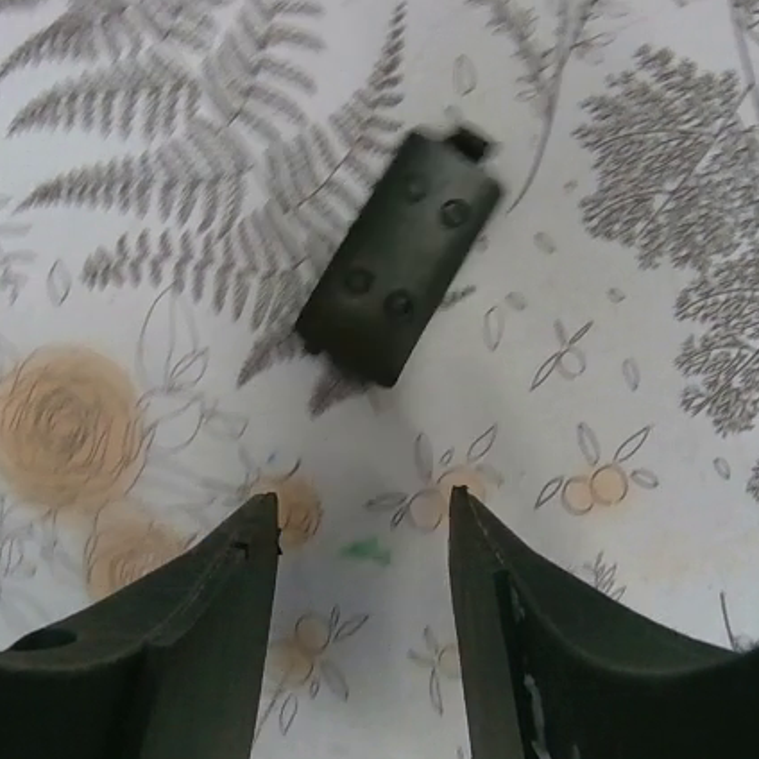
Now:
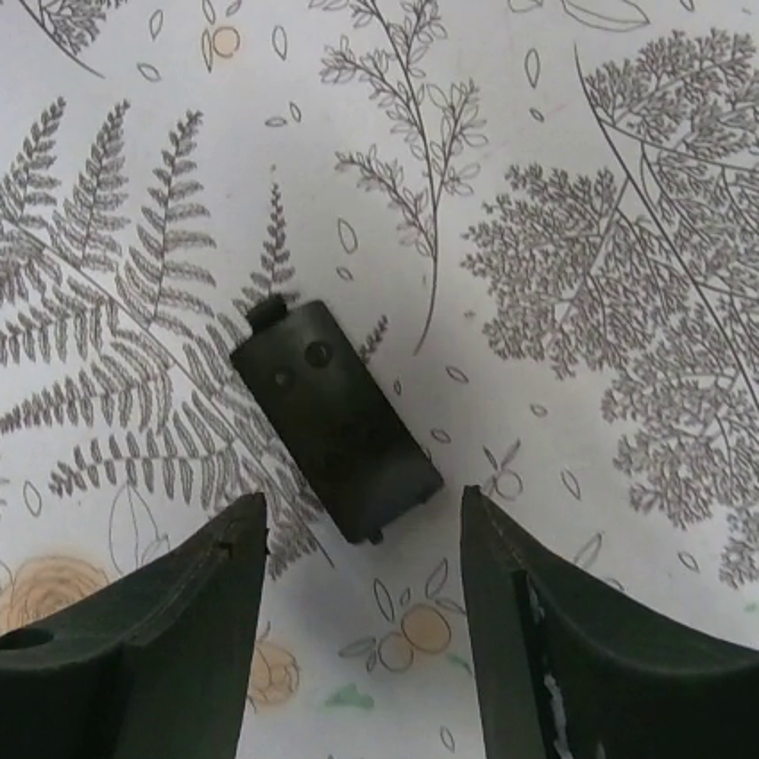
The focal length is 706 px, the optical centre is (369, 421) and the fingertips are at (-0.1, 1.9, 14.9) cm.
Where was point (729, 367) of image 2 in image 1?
out of view
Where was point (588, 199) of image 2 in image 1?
[709, 96]
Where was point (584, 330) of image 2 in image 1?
[676, 225]
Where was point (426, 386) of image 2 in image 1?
[512, 248]
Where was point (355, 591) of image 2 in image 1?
[395, 442]
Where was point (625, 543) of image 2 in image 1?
[669, 440]
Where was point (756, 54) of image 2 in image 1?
out of view
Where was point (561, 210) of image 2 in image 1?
[681, 101]
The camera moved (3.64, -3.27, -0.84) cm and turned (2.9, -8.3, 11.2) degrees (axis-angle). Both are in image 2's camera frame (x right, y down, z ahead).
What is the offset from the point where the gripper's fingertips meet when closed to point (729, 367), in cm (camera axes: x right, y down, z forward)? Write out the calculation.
Same point in image 1: out of view, so can't triangulate
Estimated depth ≈ 16.3 cm
Right of the camera = (x - centre x) * depth / focal length = (729 - 369) * 16.3 / 706 = 8.3 cm
Down from the camera = (y - centre y) * depth / focal length = (367 - 421) * 16.3 / 706 = -1.2 cm
From the fingertips = (right, down, depth) - fingertips = (8.3, -1.2, 16.3) - (-0.1, 1.9, 14.9) = (8.4, -3.1, 1.4) cm
Between the fingers? no
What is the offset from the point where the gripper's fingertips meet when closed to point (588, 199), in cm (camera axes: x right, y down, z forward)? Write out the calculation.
Same point in image 1: (709, 96)
Lens distortion: small
With the camera's turn undone = (709, 96) rotated by (-2.9, 8.3, -11.2) degrees = (761, 43)
Parallax in x = 761 - 588 = 173 px
Pixels from centre = 761 - 369 = 392 px
Depth = (focal length * move right - pixels from centre * move ahead) / parallax = (706 * 3.64 - 392 * (-0.84)) / 173 = (2569.84 - (-329.28)) / 173 = 2899.12 / 173 = 16.8 cm
Right of the camera = (x - centre x) * depth / focal length = (588 - 369) * 16.8 / 706 = 5.2 cm
Down from the camera = (y - centre y) * depth / focal length = (199 - 421) * 16.8 / 706 = -5.3 cm
From the fingertips = (right, down, depth) - fingertips = (5.2, -5.3, 16.8) - (-0.1, 1.9, 14.9) = (5.3, -7.2, 1.9) cm
Between the fingers? no
